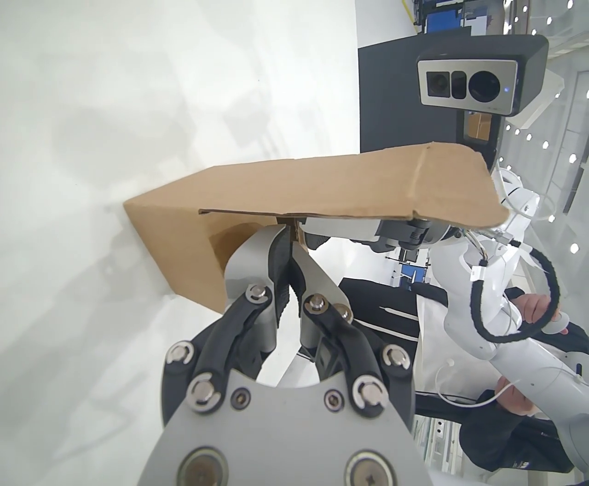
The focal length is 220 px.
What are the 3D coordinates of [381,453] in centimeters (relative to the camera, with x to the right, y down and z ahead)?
(2.2, 4.9, 4.8)

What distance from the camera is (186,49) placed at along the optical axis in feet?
0.481

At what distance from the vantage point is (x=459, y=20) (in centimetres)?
420.3

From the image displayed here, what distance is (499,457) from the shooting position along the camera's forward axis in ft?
1.514

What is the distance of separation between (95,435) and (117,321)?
7.8 centimetres

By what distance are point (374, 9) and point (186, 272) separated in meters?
3.819

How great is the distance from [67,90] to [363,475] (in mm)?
191

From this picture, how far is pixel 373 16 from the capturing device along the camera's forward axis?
2.428 meters

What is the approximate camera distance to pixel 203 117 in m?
0.168

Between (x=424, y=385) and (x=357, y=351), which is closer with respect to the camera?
(x=357, y=351)

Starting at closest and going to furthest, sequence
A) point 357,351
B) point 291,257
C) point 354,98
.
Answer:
point 357,351 → point 291,257 → point 354,98

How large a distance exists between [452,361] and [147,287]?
31.34 inches

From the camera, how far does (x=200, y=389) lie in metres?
0.060

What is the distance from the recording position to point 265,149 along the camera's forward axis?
9.21 inches

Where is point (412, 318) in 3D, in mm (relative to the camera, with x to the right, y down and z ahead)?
(405, 233, 699)

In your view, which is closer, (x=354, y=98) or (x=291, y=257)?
(x=291, y=257)

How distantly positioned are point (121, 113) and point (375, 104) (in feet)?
3.444

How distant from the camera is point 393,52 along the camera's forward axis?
0.788 m

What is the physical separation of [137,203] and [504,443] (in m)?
0.873

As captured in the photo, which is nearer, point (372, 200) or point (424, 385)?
point (372, 200)

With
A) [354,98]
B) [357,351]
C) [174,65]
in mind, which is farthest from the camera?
[354,98]

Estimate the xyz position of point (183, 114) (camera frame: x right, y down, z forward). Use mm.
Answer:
(-75, -95, 155)

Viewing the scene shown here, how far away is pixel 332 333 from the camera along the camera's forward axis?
79 mm
